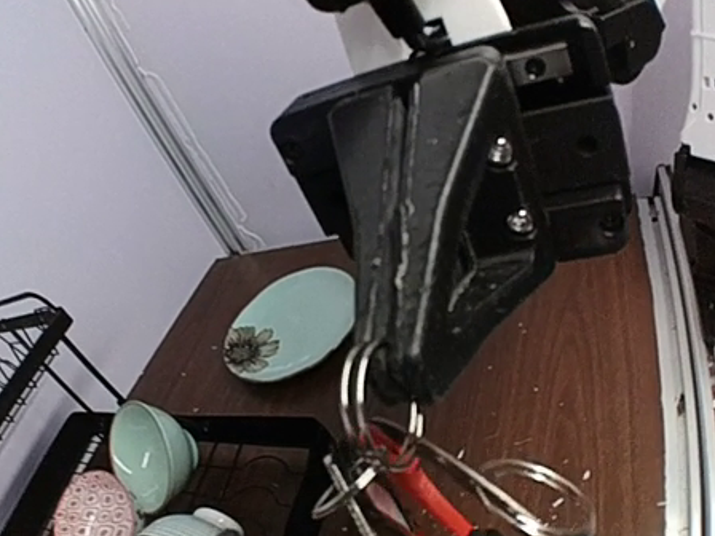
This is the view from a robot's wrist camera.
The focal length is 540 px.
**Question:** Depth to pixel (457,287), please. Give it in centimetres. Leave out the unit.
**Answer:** 12.3

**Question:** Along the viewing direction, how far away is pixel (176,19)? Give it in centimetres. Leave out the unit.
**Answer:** 71.6

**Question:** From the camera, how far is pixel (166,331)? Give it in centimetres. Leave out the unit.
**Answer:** 83.3

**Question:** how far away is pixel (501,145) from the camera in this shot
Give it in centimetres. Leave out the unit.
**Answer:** 12.4

